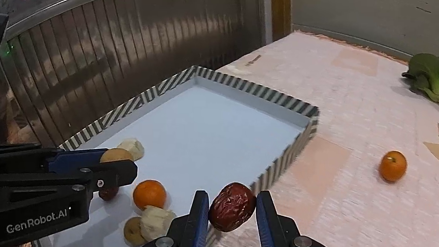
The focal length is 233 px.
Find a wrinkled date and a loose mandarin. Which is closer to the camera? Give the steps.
Wrinkled date: at (232, 207), depth ≈ 11.5 cm
Loose mandarin: at (393, 166), depth ≈ 19.7 cm
Depths: 11.5 < 19.7
Closer to the camera: wrinkled date
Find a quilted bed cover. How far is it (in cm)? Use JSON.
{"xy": [377, 211], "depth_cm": 18.6}
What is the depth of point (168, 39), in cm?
49.1
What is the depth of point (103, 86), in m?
0.416
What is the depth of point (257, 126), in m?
0.298
